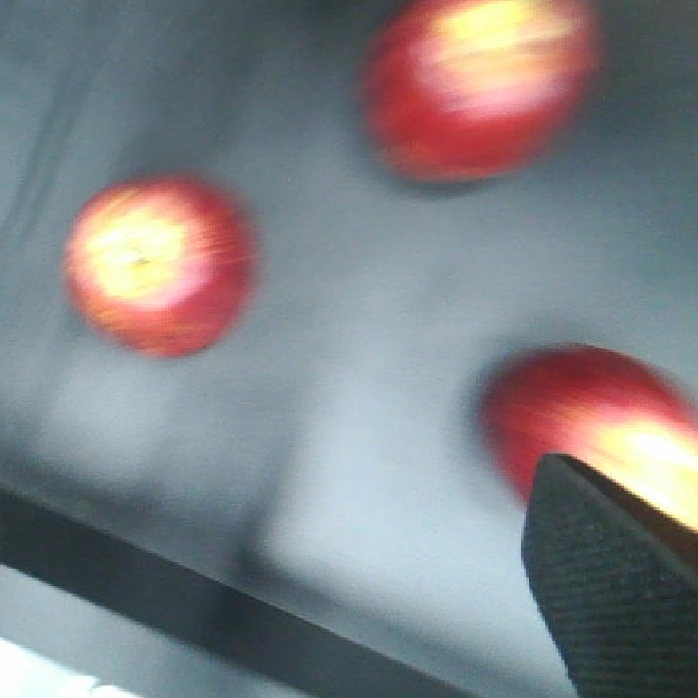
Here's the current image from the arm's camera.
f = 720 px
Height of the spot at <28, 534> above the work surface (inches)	1.0
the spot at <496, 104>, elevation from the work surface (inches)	2.1
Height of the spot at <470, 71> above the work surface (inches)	2.0
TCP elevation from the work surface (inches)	7.5
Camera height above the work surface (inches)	12.3
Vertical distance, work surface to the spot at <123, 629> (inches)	2.0
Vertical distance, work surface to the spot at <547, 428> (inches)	1.5
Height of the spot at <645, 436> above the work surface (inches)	2.2
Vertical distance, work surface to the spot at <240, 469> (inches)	0.0
